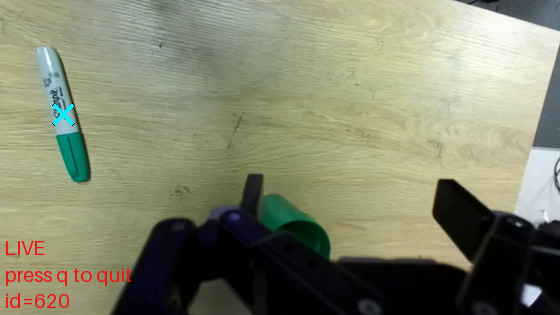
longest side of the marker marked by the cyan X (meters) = 0.140
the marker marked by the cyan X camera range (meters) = 0.325
